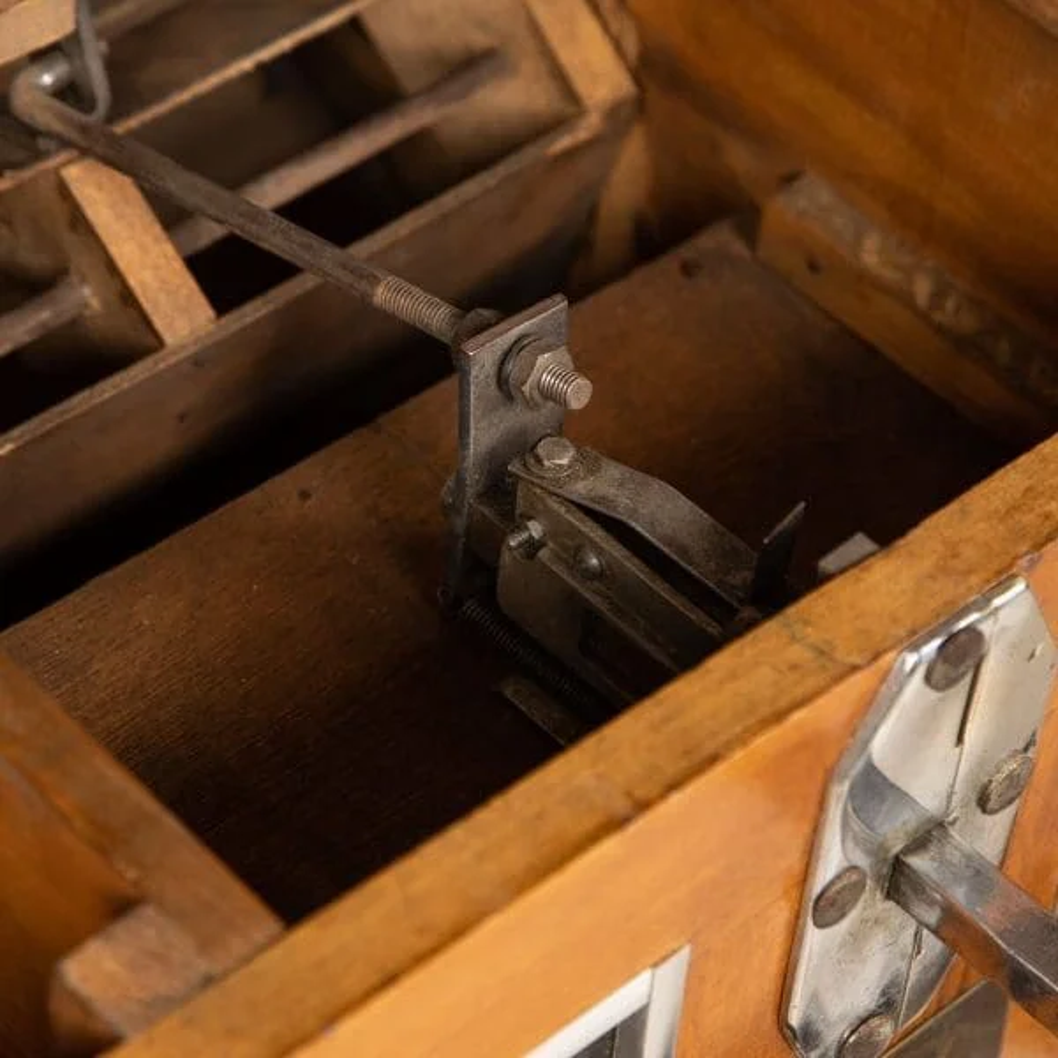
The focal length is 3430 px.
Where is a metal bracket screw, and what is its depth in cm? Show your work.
Location: (543, 376)
Opposite edges: (506, 358), (589, 397)
Size in pixels = sqrt((589 - 506)^2 + (397 - 358)^2) = 92 px
True size ≈ 1.6 cm
Distance = focal length * true size / size in pixels = 3430 * 1.6 / 92 = 59.7 cm
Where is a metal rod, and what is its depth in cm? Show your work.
Location: (228, 208)
Opposite edges: (13, 89), (457, 332)
Size in pixels = sqrt((457 - 13)^2 + (332 - 89)^2) = 506 px
True size ≈ 9.5 cm
Distance = focal length * true size / size in pixels = 3430 * 9.5 / 506 = 64.4 cm
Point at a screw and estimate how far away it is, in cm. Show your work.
Location: (956, 658)
Opposite edges: (930, 686), (981, 632)
Size in pixels = sqrt((981 - 930)^2 + (686 - 632)^2) = 74 px
True size ≈ 1.2 cm
Distance = focal length * true size / size in pixels = 3430 * 1.2 / 74 = 55.6 cm
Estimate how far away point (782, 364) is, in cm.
71.7
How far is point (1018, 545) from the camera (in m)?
0.56
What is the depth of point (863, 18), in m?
0.68
